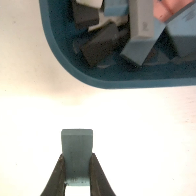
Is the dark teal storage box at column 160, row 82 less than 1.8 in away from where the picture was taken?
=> no
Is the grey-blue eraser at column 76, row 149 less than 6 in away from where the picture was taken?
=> yes
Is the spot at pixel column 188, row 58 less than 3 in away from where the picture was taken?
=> no
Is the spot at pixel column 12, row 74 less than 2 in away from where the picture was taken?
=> no
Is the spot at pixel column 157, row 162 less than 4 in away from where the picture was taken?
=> no
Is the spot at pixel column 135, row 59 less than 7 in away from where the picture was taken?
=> yes
